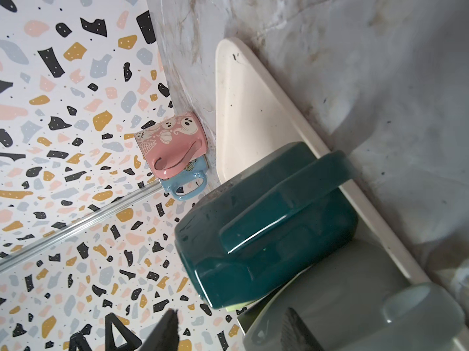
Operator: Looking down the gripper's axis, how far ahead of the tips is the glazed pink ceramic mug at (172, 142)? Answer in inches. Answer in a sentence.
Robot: To be level with the glazed pink ceramic mug at (172, 142), the gripper must still advance 13.1in.
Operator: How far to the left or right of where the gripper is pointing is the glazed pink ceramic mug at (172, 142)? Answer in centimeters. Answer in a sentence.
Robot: With respect to the gripper tips, the lateral displacement of the glazed pink ceramic mug at (172, 142) is 9.9cm left.
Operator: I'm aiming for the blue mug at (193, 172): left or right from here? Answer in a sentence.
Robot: Relative to my fingers, the blue mug at (193, 172) is on my left.
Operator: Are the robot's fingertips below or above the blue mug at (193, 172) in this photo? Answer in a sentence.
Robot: In the photo, the robot's fingertips are below the blue mug at (193, 172).
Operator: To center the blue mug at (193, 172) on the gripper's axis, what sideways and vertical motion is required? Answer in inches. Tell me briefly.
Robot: The gripper should go 3.0in left and 3.9in down.
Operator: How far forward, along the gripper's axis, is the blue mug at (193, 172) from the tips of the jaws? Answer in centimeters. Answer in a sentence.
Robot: Ignoring sideways offset, the blue mug at (193, 172) is ahead of the fingertips along the gripper's pointing direction by 41.1cm.
